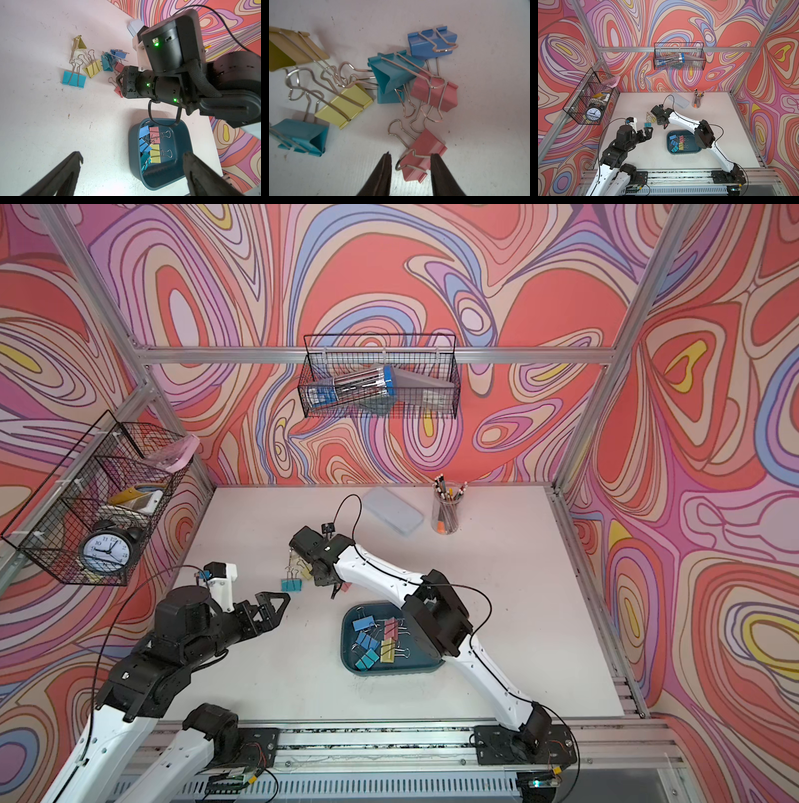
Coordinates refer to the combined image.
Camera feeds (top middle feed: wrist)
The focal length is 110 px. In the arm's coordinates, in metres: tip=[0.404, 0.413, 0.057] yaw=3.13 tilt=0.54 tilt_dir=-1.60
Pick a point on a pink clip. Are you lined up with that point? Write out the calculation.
Pink clip: at (424, 144)
Where the gripper would land: (413, 146)
Error right in the image ≈ 0.013 m
Error up in the image ≈ 0.003 m
Image right, in the arm's axes = (cos(yaw), sin(yaw)) = (cos(3.13), sin(3.13)) = (-1.000, 0.012)
Image up, in the arm's axes = (-sin(yaw), cos(yaw)) = (-0.012, -1.000)
Move = error right × image right + error up × image up = 0.013 × (-1.000, 0.012) + 0.003 × (-0.012, -1.000) = (-0.013, -0.003) m
Goal = tip + move = (0.404, 0.413) + (-0.013, -0.003) = (0.391, 0.410) m
Distance to move = √((-0.013)² + (-0.003)²) = 0.013 m
Lined up (within 0.02 m)? 0.013 < 0.02, so yes
